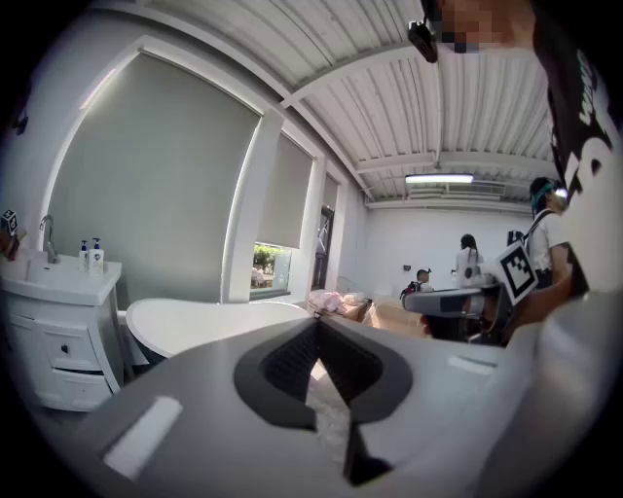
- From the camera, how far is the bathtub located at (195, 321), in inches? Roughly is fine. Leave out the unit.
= 32
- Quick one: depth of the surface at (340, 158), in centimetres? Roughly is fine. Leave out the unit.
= 210
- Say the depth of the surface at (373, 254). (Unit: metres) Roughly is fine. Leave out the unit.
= 3.49
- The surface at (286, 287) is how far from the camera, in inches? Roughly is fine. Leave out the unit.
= 81
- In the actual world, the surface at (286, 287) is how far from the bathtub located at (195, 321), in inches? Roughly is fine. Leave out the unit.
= 53
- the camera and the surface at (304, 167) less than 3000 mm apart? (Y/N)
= Y
